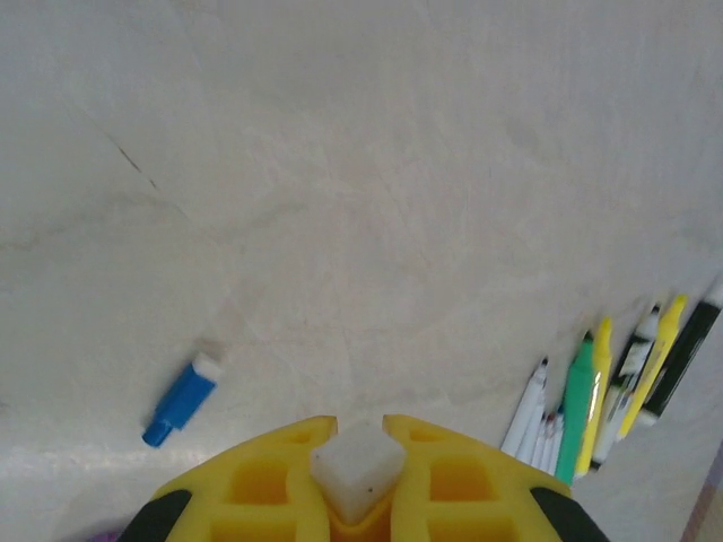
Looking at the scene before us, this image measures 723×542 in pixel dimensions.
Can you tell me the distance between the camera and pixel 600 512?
0.379 m

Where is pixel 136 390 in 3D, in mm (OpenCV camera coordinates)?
(-89, 48, 179)

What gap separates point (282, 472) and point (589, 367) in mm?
287

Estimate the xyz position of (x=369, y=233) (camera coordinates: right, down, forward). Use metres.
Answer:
(0.007, -0.019, 0.211)

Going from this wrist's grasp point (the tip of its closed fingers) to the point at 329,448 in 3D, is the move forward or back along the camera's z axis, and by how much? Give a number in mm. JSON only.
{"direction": "back", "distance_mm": 21}

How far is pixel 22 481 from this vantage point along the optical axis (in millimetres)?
168

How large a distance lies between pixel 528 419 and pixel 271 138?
0.807 ft

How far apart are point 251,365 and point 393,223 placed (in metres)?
0.094

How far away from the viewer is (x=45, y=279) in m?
0.156

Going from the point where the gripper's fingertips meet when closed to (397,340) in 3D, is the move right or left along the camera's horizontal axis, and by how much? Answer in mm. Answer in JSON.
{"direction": "right", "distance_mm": 21}

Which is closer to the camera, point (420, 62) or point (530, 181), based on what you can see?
point (420, 62)

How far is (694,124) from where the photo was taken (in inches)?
12.06

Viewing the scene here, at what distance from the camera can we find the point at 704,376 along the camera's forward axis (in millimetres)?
408

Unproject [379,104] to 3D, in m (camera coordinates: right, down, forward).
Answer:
(0.011, -0.075, 0.197)

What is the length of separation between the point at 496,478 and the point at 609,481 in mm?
392

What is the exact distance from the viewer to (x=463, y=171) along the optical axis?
0.226 m

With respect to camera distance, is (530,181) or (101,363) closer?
(101,363)

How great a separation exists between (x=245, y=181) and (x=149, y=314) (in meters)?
0.065

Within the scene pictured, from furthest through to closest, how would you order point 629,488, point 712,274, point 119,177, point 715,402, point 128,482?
point 715,402 → point 629,488 → point 712,274 → point 128,482 → point 119,177

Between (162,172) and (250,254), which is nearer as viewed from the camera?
(162,172)

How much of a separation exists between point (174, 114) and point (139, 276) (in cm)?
6.2

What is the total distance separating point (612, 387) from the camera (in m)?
0.331

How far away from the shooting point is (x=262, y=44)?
0.169 metres

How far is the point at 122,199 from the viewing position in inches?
6.32

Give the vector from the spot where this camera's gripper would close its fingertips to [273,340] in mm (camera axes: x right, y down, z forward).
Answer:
(-38, -4, 109)

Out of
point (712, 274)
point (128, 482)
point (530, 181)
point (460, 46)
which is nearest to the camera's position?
point (128, 482)

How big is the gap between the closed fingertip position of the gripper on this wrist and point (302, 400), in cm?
12.9
